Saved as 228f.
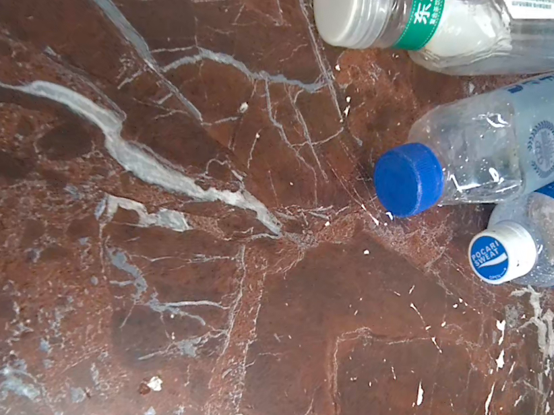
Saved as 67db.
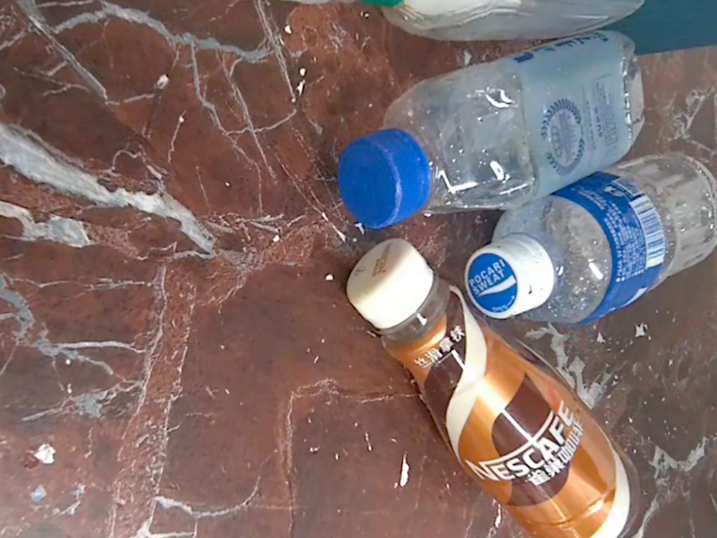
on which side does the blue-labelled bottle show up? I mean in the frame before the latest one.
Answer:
right
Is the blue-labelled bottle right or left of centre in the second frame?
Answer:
right
